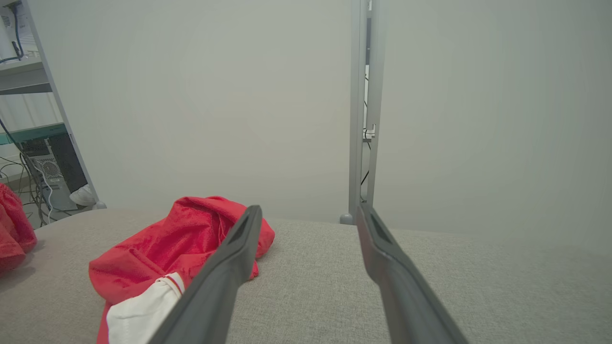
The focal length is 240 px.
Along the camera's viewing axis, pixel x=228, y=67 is 636 millimetres out.
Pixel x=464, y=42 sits 503 millimetres from the camera.
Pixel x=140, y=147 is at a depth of 785 millimetres.
